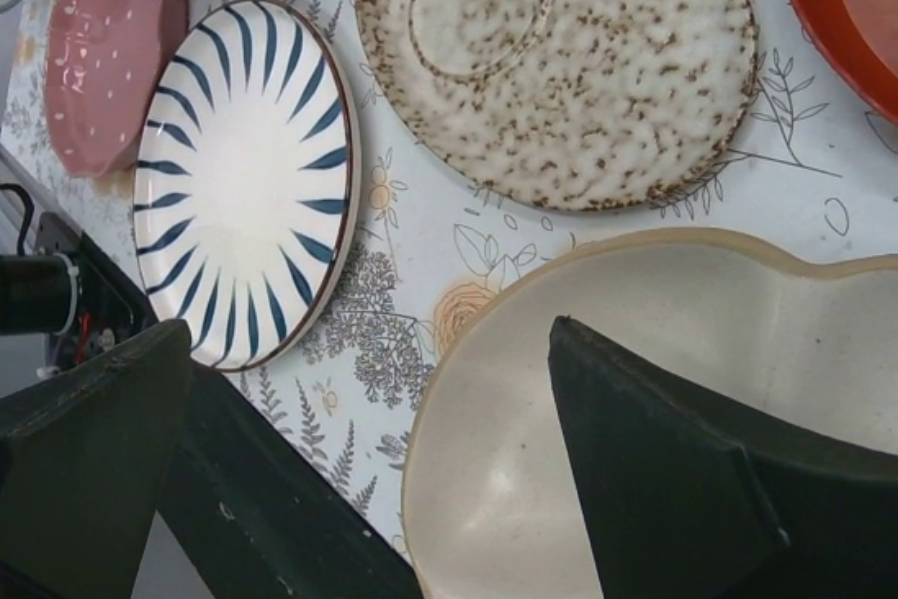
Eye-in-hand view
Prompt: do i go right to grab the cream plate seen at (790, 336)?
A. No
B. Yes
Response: B.

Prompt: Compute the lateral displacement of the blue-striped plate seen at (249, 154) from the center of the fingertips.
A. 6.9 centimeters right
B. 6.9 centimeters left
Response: B.

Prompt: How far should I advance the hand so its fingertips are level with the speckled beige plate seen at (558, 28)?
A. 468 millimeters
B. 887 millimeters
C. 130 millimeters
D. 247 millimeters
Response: C.

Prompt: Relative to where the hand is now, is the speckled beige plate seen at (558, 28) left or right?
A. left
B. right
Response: B.

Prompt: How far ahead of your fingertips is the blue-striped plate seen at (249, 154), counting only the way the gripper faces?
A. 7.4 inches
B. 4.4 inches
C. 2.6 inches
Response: A.

